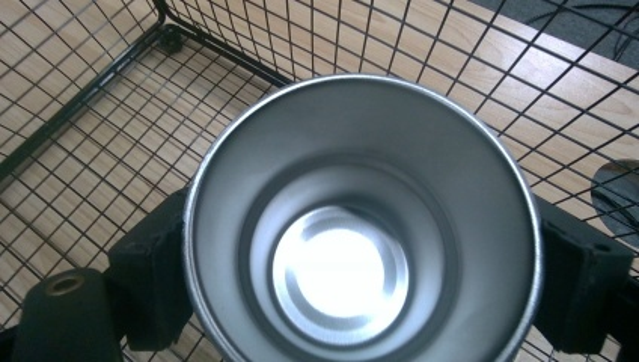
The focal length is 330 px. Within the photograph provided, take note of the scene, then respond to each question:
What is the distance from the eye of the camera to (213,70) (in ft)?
0.649

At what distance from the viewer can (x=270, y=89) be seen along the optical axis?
0.193 metres

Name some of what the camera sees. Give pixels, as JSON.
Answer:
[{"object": "shiny steel cup", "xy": [362, 227]}]

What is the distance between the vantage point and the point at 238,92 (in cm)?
19.2

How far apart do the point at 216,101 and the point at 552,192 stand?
0.627 feet

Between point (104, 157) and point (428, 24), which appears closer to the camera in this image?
point (104, 157)

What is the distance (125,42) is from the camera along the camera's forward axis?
207 millimetres

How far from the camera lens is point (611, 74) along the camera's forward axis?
195 mm

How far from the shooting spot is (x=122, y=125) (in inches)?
7.30

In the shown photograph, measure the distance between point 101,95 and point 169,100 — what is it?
0.135ft

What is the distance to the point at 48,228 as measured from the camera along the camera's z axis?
16.4 centimetres

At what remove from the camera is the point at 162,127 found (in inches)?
7.28

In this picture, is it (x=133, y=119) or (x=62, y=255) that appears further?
(x=133, y=119)

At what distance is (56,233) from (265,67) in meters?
0.140

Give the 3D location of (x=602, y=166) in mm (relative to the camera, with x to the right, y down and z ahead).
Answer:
(153, -8, 175)

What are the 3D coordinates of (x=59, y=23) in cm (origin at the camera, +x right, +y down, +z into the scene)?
(-17.1, -10.4, 21.4)

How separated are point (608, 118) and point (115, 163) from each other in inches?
10.87
